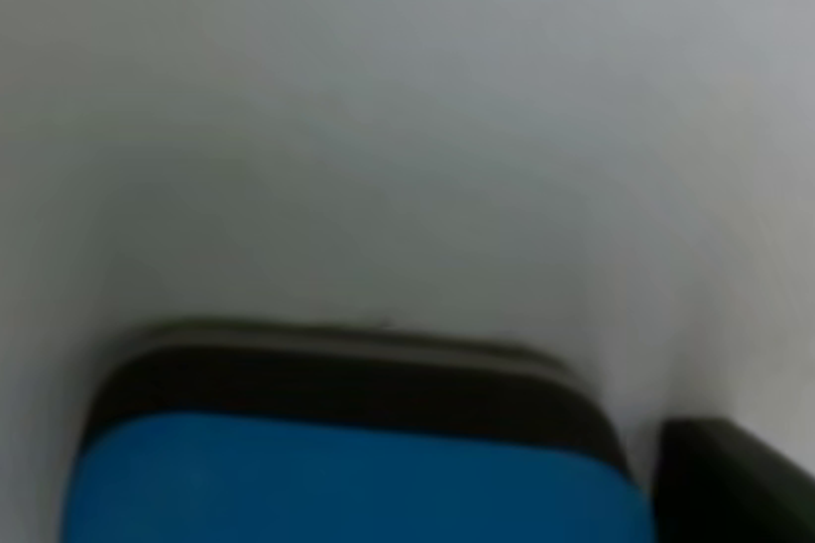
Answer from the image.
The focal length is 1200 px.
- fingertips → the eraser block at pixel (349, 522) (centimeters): 2.6
